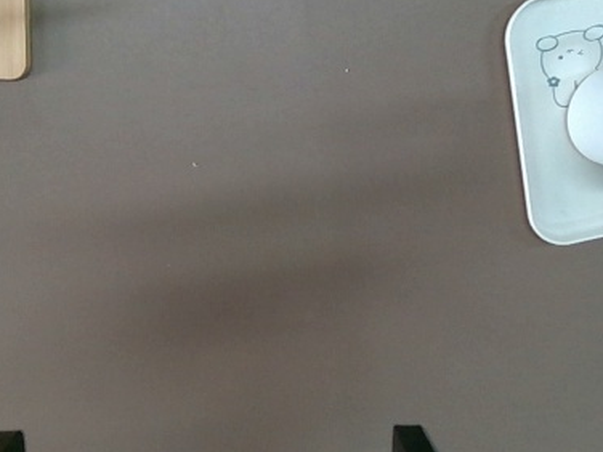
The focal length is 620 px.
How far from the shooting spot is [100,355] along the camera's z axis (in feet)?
1.884

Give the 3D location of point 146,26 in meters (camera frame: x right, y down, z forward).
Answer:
(-0.129, -0.167, 0.505)

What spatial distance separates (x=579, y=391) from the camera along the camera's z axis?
62.5 centimetres

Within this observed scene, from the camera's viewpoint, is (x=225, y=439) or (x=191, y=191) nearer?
(x=191, y=191)

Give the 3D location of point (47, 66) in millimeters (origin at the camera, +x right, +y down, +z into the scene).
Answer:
(-215, -135, 506)

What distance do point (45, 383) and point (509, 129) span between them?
485mm

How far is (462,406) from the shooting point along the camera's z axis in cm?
61.8

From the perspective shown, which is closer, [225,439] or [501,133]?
[501,133]

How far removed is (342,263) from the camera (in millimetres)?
572

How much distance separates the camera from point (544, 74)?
21.42 inches

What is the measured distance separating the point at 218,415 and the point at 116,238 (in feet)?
0.655

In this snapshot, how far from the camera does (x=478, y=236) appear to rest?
0.577m

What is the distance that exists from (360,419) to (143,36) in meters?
0.407

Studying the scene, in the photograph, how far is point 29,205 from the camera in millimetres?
534

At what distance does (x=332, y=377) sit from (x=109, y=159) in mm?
290

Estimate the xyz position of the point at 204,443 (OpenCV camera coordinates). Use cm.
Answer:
(-9.5, 21.2, 60.5)

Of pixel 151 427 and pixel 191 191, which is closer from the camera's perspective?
pixel 191 191

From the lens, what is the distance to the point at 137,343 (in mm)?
575

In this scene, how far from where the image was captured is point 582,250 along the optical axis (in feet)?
1.934

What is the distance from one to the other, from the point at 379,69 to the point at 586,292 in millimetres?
286

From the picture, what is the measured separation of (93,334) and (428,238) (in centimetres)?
32.1
